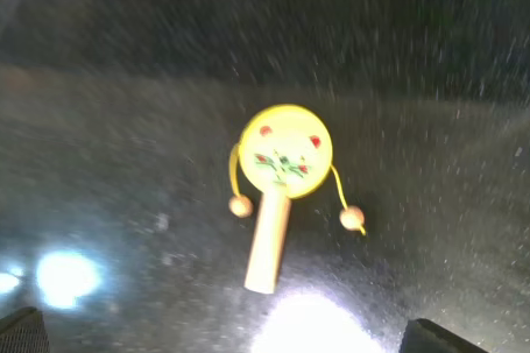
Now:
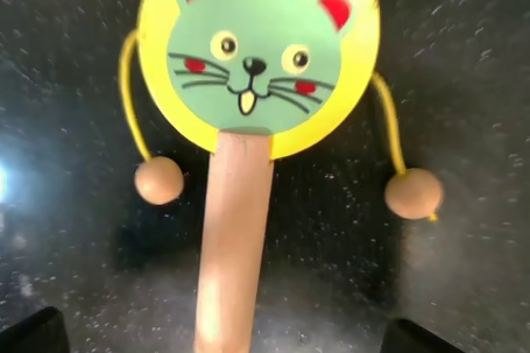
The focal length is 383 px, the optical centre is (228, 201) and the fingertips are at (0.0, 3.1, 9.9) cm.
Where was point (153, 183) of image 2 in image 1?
[238, 205]
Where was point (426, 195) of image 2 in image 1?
[357, 217]
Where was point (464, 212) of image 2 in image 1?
[381, 232]
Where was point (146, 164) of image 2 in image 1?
[236, 198]
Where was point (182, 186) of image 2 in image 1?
[251, 210]
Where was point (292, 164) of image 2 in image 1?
[300, 205]
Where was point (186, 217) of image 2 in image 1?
[250, 227]
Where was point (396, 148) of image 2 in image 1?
[342, 197]
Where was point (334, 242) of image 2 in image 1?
[319, 244]
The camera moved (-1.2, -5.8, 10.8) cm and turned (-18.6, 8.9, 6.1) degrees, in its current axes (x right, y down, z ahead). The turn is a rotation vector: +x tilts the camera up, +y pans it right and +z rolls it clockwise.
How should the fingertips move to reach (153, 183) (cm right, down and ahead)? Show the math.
Match in image 1: (238, 205)
Lens distortion: small
Without the rotation = (238, 205) rotated by (18.6, -8.9, -6.1) degrees = (170, 78)
Parallax in y = 78 − 183 = -105 px
Pixels from centre = 78 − 201 = -123 px
Depth = (focal length × move down − pixels from centre × move ahead) ÷ parallax = (383 × (-5.8) − (-123) × 10.8) ÷ (-105) = (-2221.4 − (-1328.4)) ÷ (-105) = -893 ÷ (-105) = 8.5 cm
Right of the camera = (x − centre x) × depth ÷ focal length = (153 − 228) × 8.5 ÷ 383 = -1.7 cm
Down from the camera = (y − centre y) × depth ÷ focal length = (183 − 201) × 8.5 ÷ 383 = -0.4 cm
From the fingertips = (right, down, depth) − fingertips = (-1.7, -0.4, 8.5) − (0.0, 3.1, 9.9) = (-1.7, -3.5, -1.4) cm
Between the fingers? no
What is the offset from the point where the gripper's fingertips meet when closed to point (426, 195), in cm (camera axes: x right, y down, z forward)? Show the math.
Match in image 1: (357, 217)
Lens distortion: small
Without the rotation = (357, 217) rotated by (18.6, -8.9, -6.1) degrees = (292, 81)
Parallax in x = 292 − 426 = -134 px
Pixels from centre = 292 − 228 = 64 px
Depth = (focal length × move right − pixels from centre × move ahead) ÷ parallax = (383 × (-1.2) − 64 × 10.8) ÷ (-134) = (-459.6 − 691.2) ÷ (-134) = -1150.8 ÷ (-134) = 8.6 cm
Right of the camera = (x − centre x) × depth ÷ focal length = (426 − 228) × 8.6 ÷ 383 = 4.4 cm
Down from the camera = (y − centre y) × depth ÷ focal length = (195 − 201) × 8.6 ÷ 383 = -0.1 cm
From the fingertips = (right, down, depth) − fingertips = (4.4, -0.1, 8.6) − (0.0, 3.1, 9.9) = (4.4, -3.2, -1.3) cm
Between the fingers? no
